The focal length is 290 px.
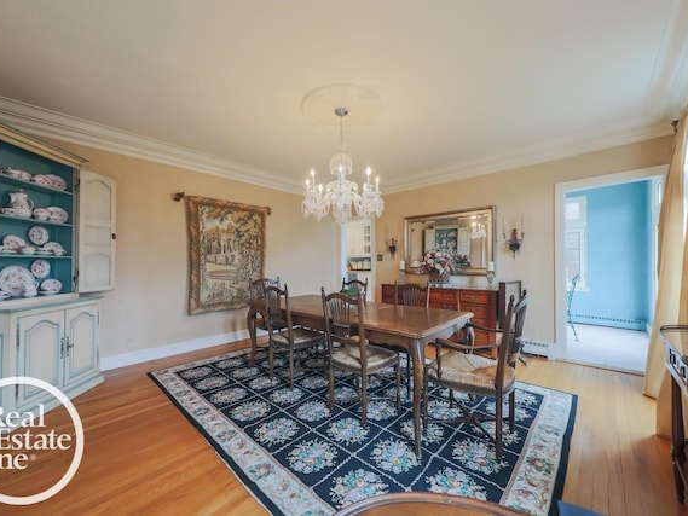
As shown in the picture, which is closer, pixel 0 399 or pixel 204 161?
pixel 0 399

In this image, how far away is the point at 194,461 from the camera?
1734mm

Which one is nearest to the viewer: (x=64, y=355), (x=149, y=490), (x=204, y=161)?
(x=149, y=490)

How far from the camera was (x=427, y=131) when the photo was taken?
321cm

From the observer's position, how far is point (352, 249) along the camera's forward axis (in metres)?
8.21

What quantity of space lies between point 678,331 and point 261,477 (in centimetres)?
238

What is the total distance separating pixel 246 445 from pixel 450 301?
3.03 meters

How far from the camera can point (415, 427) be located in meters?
1.77

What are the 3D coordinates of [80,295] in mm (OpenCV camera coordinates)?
(-2651, 376, 2760)

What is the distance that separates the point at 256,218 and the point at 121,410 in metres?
2.91

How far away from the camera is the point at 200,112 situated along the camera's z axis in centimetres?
273

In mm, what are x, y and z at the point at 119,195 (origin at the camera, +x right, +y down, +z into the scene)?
(-2610, -727, 3204)

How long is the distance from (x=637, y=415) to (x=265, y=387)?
3040 mm

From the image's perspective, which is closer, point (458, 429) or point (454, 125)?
point (458, 429)

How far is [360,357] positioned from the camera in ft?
6.98

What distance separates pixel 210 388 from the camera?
8.72 ft

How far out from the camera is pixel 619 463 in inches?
70.5

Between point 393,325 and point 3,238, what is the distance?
3.44 m

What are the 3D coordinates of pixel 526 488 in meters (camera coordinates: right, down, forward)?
(0.96, 1.22, 1.56)

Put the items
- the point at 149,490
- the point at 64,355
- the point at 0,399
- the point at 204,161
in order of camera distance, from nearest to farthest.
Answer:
the point at 149,490, the point at 0,399, the point at 64,355, the point at 204,161

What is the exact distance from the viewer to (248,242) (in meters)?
4.34

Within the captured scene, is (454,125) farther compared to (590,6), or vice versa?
(454,125)

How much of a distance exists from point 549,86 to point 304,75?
6.60ft
